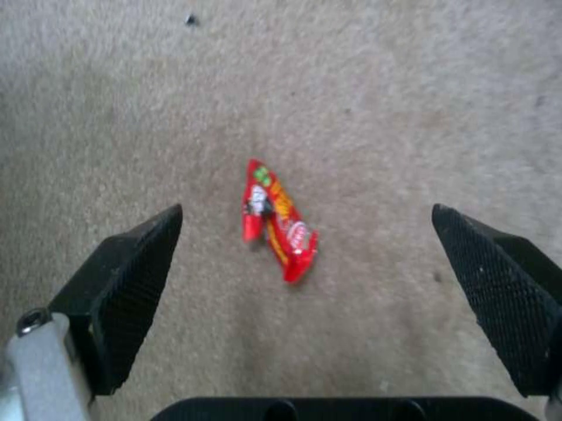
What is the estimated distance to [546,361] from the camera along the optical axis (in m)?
0.07

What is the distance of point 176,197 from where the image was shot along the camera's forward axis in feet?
0.73

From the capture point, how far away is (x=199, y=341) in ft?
0.68

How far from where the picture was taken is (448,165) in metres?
0.22

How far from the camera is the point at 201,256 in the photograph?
0.21 metres

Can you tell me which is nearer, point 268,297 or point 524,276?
point 524,276

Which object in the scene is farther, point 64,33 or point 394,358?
point 64,33

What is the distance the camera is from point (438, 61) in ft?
0.77

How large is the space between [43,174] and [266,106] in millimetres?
185

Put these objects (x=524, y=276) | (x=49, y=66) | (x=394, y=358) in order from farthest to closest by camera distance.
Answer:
(x=49, y=66)
(x=394, y=358)
(x=524, y=276)

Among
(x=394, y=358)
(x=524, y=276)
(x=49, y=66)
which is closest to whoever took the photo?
(x=524, y=276)

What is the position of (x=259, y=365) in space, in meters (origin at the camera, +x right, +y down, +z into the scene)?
(-0.017, 0.084, 0.202)

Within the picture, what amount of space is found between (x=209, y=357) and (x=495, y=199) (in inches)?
9.07

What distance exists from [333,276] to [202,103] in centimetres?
14.8

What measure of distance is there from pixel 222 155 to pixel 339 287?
0.384 ft

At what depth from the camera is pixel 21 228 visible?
225mm

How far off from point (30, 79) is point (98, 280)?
0.856ft

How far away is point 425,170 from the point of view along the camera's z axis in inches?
8.61

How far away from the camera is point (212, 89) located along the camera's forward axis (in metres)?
0.24

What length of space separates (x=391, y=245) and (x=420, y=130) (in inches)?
2.93

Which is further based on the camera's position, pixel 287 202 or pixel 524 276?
pixel 287 202

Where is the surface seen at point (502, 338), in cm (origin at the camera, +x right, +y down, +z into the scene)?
(6.6, 3.0, 8.5)

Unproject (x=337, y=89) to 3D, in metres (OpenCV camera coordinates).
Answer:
(0.045, -0.072, 0.234)
